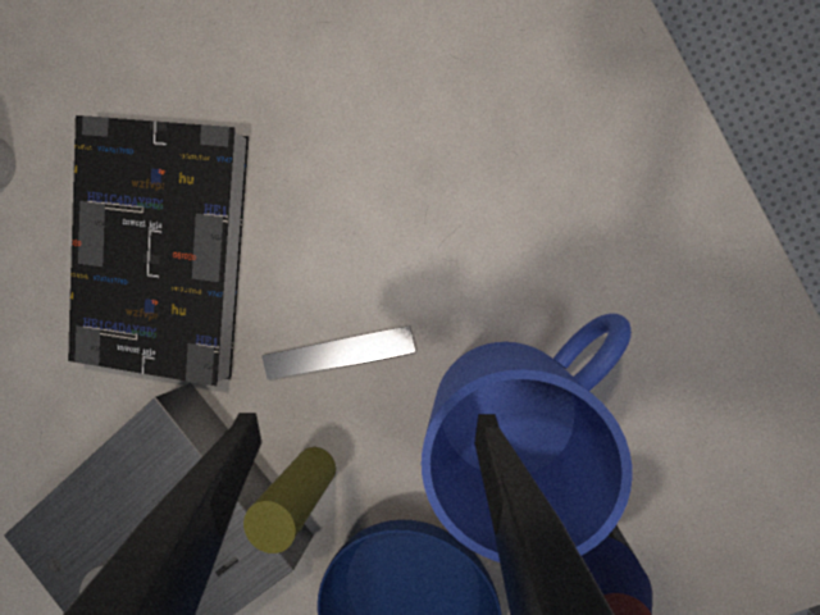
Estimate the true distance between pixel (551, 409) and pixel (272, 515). 0.179 m
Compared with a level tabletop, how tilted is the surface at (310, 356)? 0 degrees
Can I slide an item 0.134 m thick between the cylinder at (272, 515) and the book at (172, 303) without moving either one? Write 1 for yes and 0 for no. 0
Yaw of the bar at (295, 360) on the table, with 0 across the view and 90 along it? 12 degrees
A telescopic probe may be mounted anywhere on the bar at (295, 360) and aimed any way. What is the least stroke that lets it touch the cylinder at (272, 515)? 0.055 m
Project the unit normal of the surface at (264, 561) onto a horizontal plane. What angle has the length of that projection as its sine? 0 degrees
